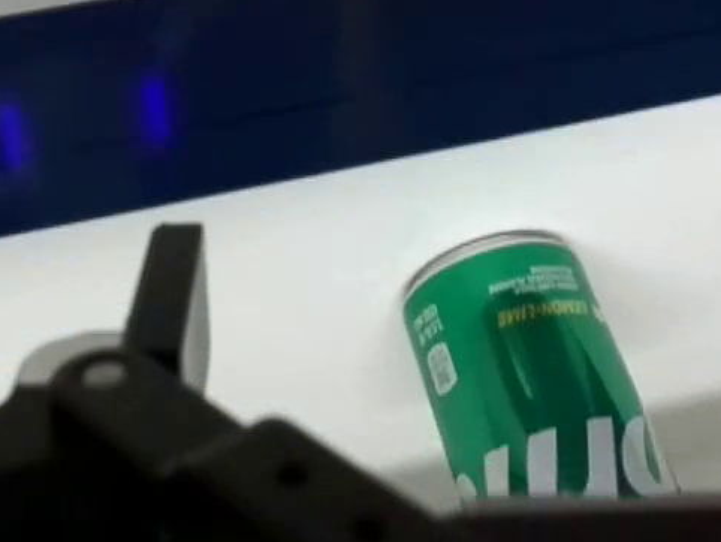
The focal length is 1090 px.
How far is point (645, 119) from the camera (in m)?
0.293
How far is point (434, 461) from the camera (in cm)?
46.9
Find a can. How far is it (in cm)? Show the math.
Location: (531, 360)
Edges: (436, 420), (617, 349)
Size in the image = sqrt((617 - 436)^2 + (420 - 349)^2) = 194 px
Real size: about 5.4 cm
Depth = focal length * real size / size in the image = 1090 * 5.4 / 194 = 30.3 cm
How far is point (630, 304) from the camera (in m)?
0.385
